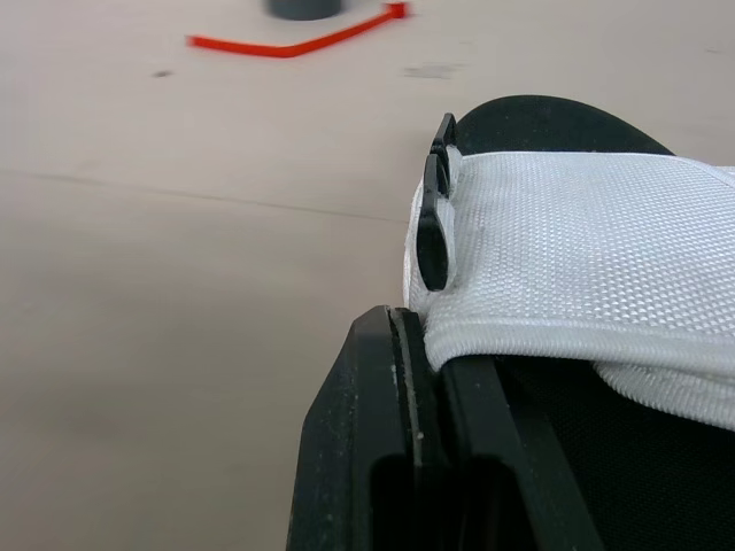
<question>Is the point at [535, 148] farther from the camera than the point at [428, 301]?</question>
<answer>Yep</answer>
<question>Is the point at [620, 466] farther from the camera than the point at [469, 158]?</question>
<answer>Nope</answer>
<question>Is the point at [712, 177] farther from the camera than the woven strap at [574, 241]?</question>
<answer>Yep</answer>
